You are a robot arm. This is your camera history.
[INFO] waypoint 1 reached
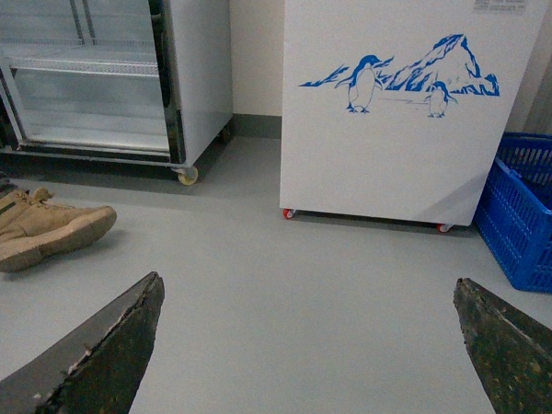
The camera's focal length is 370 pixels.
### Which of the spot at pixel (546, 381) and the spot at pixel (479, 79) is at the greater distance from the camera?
The spot at pixel (479, 79).

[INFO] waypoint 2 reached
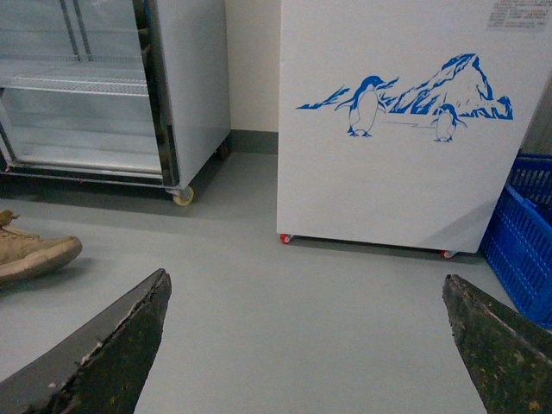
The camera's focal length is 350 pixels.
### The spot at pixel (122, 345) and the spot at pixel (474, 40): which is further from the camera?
The spot at pixel (474, 40).

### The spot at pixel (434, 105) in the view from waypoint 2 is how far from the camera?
Roughly 673 mm.

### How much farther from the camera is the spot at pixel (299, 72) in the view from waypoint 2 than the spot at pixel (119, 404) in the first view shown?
604 mm.

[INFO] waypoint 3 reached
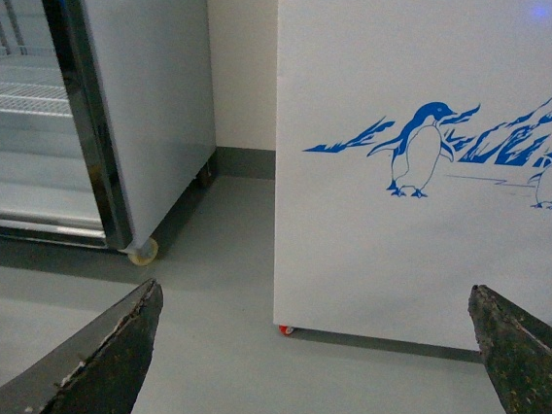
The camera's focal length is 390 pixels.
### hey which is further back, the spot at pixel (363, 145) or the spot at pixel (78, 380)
The spot at pixel (363, 145).

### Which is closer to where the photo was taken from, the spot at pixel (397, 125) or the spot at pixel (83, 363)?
The spot at pixel (83, 363).

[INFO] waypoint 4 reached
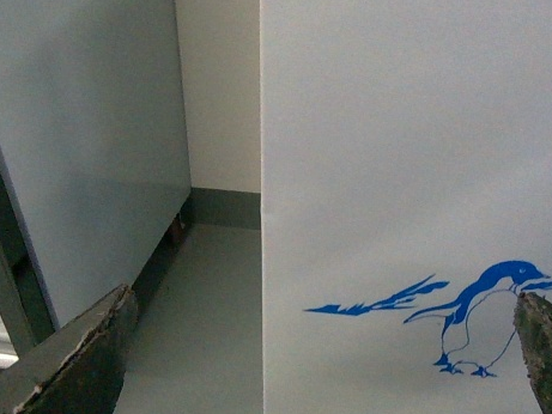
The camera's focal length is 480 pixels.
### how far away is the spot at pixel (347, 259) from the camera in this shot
Roughly 328 mm.

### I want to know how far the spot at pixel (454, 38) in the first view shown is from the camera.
Roughly 728 mm.

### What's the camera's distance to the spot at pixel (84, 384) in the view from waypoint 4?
Roughly 79 mm.

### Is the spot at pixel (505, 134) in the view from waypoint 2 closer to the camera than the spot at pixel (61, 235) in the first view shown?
Yep.

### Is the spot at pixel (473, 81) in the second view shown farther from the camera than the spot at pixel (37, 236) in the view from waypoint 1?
Nope.

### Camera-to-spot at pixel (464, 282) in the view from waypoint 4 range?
Roughly 324 mm.

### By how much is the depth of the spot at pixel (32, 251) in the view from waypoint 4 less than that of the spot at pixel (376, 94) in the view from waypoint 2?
102 mm.

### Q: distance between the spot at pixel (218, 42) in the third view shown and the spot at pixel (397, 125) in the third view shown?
Roughly 842 mm.

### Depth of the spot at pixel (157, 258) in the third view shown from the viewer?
Roughly 981 mm.

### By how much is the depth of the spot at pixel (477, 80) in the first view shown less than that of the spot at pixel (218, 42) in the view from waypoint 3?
369 mm.

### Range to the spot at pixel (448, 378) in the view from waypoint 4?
Roughly 379 mm.

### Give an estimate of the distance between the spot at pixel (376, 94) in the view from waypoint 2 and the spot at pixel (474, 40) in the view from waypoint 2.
Roughly 187 mm.

